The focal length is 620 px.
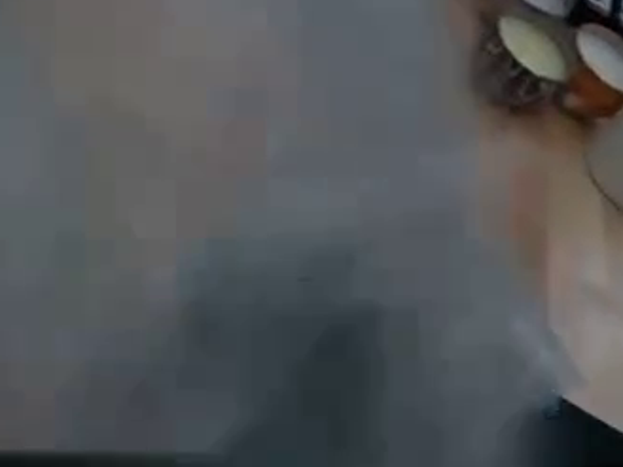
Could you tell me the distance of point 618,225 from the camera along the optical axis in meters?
0.39

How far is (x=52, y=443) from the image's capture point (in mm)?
221

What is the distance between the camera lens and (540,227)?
1.195ft

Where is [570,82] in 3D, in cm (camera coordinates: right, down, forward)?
(17.4, -10.2, 40.5)

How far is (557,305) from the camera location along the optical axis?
34.1 cm

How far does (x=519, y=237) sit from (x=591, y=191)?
81 mm

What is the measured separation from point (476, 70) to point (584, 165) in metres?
0.10

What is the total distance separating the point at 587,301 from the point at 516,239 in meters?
0.06

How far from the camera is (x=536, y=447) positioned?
58mm

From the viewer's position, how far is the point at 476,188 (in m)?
0.36

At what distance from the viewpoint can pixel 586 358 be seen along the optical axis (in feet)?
1.08

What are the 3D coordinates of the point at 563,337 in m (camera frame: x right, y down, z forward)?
(0.137, 0.057, 0.331)

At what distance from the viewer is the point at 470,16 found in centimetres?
43.0

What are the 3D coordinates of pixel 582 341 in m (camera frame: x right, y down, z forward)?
(0.149, 0.059, 0.335)

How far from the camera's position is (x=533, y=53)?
382mm

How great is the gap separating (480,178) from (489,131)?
41 mm
